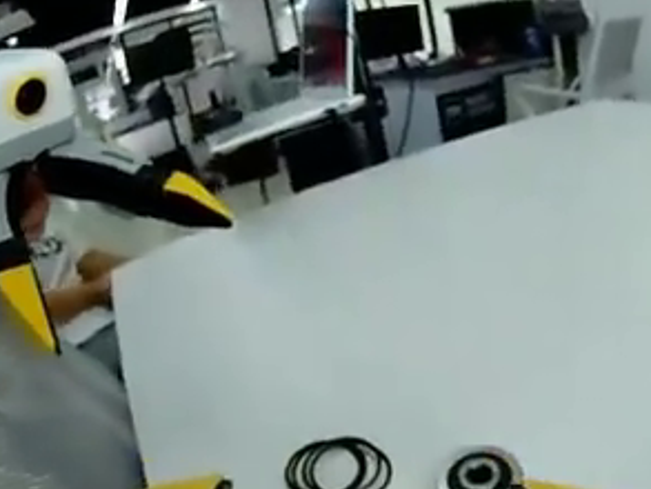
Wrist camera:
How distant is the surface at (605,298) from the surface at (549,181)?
Roughly 28.8 centimetres
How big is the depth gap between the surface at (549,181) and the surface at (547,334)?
Roughly 26.4 centimetres
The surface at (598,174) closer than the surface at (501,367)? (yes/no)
No
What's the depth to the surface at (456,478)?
Roughly 19.6 centimetres
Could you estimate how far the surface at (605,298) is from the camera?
Roughly 31.8 centimetres
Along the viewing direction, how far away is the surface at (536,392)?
Roughly 25.6 centimetres
